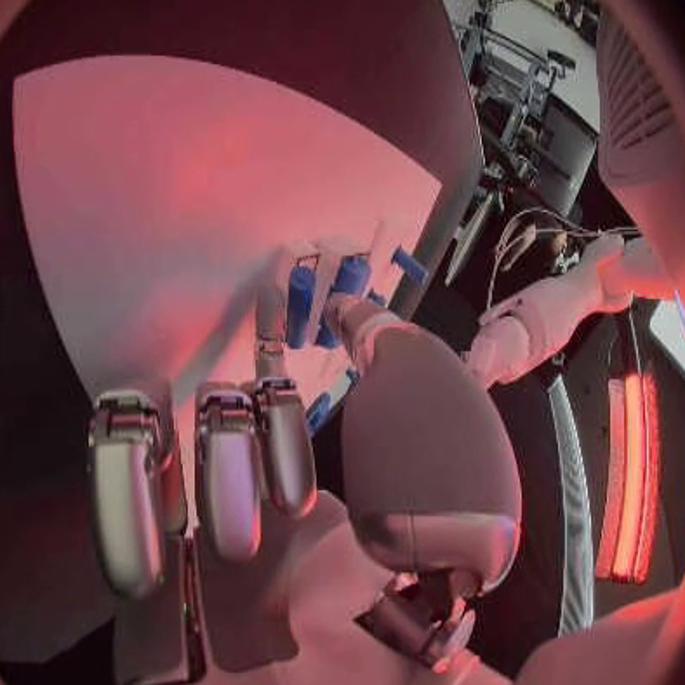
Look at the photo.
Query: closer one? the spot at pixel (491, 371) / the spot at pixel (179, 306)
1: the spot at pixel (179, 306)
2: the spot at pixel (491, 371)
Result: 1
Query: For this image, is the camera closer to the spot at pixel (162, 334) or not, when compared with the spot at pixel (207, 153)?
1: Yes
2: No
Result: 2
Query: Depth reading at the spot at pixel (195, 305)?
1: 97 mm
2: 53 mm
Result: 1
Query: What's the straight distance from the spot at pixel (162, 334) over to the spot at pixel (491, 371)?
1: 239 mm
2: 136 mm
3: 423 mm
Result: 3
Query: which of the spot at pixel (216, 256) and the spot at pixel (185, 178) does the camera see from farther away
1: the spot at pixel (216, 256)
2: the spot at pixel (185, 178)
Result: 1
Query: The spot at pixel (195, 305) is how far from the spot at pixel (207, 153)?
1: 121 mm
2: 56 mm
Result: 2
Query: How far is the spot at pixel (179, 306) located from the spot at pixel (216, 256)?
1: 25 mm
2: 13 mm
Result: 1
